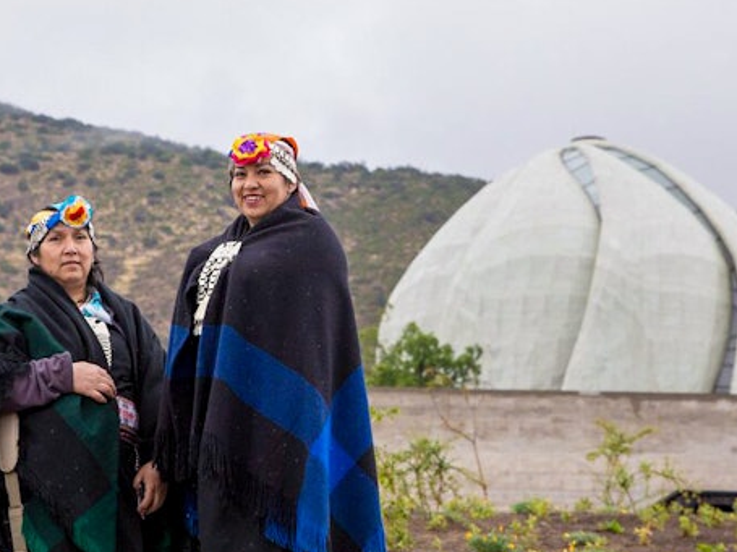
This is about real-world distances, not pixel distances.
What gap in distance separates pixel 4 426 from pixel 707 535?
6.85m

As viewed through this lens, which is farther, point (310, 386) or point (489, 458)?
point (489, 458)

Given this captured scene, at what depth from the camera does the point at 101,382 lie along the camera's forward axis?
4.33 meters

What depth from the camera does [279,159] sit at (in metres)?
4.38

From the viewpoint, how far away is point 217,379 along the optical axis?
4179 millimetres

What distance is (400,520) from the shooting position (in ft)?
31.0

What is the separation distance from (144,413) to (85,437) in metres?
0.31

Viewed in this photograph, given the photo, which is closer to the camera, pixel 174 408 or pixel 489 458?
pixel 174 408

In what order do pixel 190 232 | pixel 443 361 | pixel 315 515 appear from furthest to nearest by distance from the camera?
pixel 190 232 → pixel 443 361 → pixel 315 515

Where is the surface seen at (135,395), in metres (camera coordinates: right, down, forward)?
(-0.75, 0.39, 4.61)

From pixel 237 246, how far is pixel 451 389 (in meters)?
13.4

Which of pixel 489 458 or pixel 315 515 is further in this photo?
pixel 489 458

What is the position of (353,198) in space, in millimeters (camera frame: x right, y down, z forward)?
(-513, -2692, 49920)

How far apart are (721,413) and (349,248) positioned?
90.1 ft

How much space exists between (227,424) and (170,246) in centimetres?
3862

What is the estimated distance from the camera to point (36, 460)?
4.29 m

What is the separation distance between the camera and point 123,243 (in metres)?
42.4

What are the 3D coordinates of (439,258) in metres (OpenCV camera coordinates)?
(1.41, -0.35, 28.70)

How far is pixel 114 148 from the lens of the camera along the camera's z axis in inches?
2064

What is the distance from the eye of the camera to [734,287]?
27.2m

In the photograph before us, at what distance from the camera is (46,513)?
4.27m

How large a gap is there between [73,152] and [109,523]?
47.9 meters

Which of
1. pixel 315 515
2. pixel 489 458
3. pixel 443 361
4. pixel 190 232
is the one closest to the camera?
pixel 315 515
